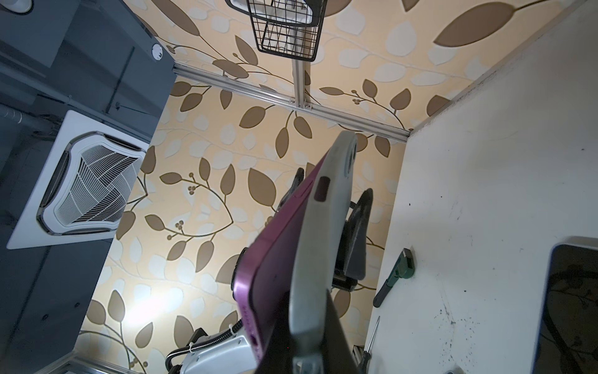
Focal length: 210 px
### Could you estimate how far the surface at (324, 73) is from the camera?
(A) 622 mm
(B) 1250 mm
A

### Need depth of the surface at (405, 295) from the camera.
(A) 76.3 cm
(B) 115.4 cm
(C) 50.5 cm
C

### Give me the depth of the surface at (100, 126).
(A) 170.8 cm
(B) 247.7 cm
A

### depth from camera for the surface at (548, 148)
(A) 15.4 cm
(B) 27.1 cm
B

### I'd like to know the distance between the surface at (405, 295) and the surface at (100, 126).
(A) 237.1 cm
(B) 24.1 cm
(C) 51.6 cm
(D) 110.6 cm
A

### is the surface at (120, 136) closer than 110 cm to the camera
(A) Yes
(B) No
B

